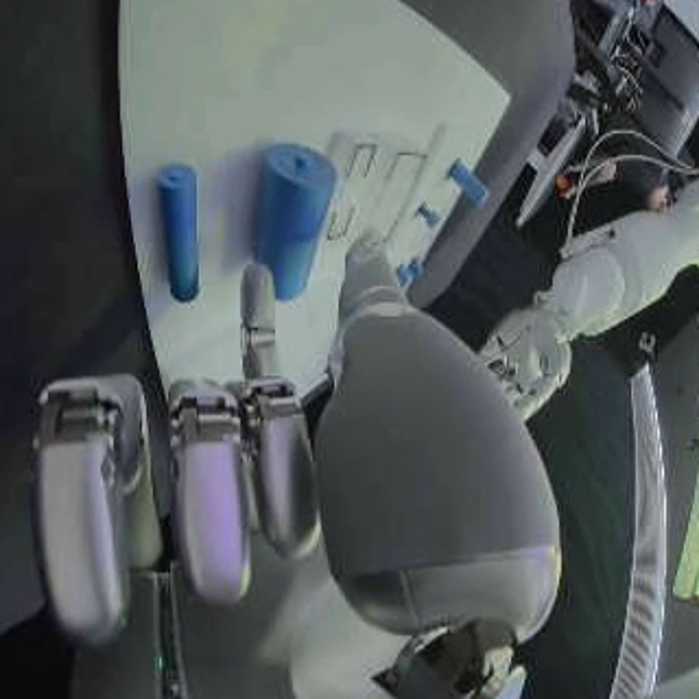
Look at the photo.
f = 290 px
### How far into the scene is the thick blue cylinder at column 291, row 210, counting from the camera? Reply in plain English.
The distance between the lens and the thick blue cylinder at column 291, row 210 is 5 inches.

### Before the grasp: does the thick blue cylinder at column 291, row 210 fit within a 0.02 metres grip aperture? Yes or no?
No

